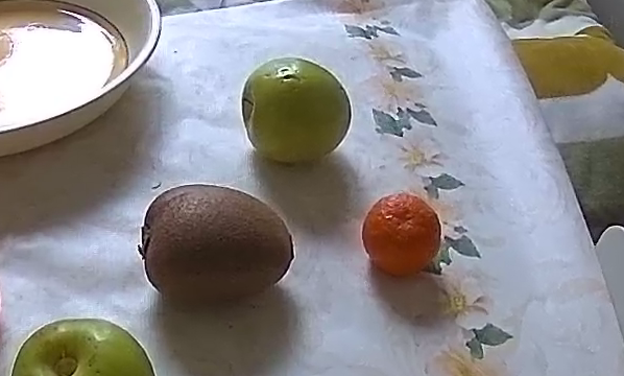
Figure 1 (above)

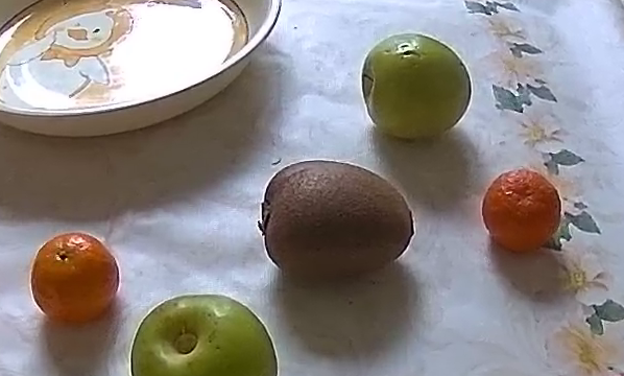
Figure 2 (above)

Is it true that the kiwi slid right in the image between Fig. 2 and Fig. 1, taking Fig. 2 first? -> no
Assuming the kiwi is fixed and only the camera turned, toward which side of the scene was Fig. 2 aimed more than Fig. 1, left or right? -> left
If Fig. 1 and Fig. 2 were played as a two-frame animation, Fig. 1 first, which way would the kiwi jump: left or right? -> right
